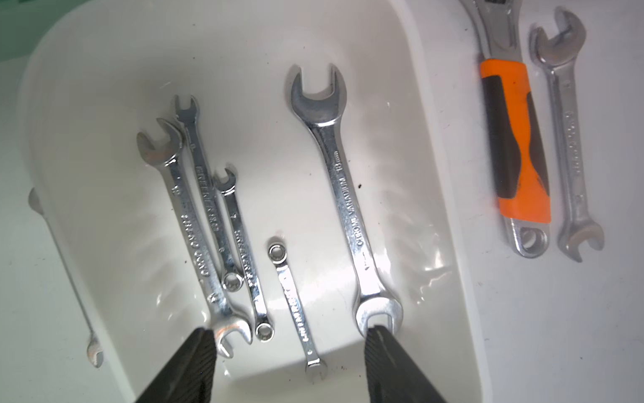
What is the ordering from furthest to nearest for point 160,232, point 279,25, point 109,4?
point 160,232 → point 279,25 → point 109,4

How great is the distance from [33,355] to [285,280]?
184 millimetres

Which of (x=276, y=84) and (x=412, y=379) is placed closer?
(x=412, y=379)

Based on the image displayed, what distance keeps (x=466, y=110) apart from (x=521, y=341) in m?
0.162

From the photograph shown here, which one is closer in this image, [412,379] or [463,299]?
[412,379]

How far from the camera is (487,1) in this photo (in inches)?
6.39

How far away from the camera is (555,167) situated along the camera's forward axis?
0.660ft

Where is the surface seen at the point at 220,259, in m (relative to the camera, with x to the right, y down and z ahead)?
(-0.068, 0.035, 0.183)

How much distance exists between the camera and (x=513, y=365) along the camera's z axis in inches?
9.06

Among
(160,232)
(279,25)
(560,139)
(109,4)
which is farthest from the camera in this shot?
(560,139)

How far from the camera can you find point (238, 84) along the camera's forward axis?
0.162 meters

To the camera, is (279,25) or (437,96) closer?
(279,25)

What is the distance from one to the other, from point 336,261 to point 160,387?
13.6 cm

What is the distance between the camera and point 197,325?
0.192 metres

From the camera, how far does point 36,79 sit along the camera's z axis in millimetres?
96

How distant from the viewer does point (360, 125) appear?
7.01 inches

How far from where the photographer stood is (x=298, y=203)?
7.22 inches

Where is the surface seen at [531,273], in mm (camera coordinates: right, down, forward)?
(143, 45, 216)

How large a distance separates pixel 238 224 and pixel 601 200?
0.242 metres

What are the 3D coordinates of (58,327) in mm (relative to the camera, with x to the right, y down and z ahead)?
(-182, 81, 182)

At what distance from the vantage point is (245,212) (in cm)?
18.0

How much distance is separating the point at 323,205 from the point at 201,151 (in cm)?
8.4

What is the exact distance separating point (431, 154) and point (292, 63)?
94 mm
